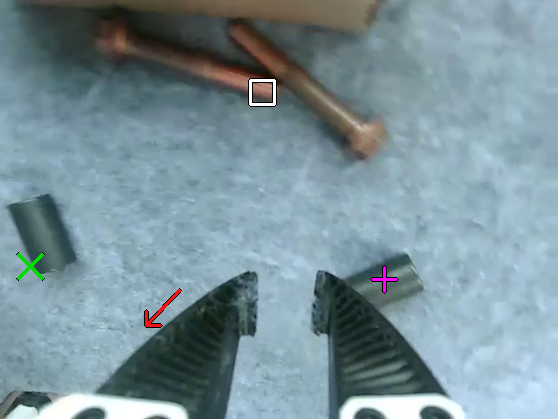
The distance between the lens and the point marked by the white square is 6 inches.
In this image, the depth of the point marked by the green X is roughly 8 inches.
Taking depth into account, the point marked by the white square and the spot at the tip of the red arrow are 5 inches apart.
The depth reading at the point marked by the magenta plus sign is 6 inches.
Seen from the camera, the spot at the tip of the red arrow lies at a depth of 8 inches.
